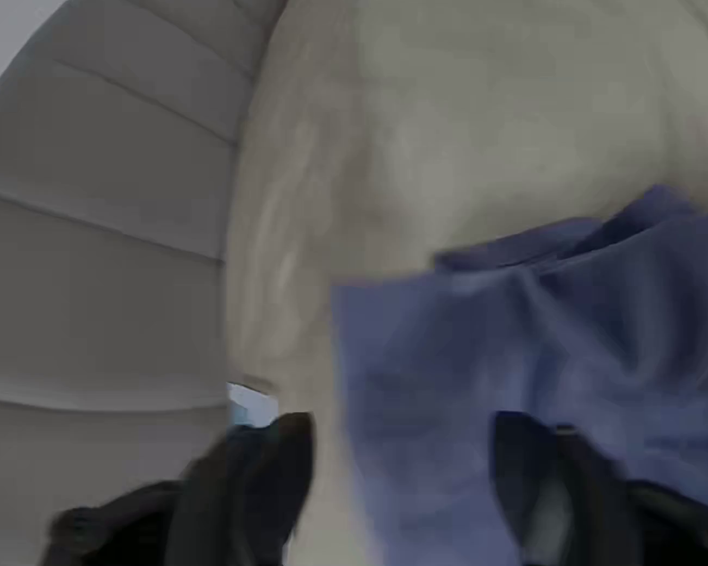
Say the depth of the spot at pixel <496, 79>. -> Around 6.7 in.
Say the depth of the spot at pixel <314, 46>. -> Around 13.8 in.
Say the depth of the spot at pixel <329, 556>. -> Around 8.2 in.
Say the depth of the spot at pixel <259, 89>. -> Around 15.1 in.
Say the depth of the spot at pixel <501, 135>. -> Around 6.4 in.
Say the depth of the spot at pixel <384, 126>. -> Around 9.0 in.
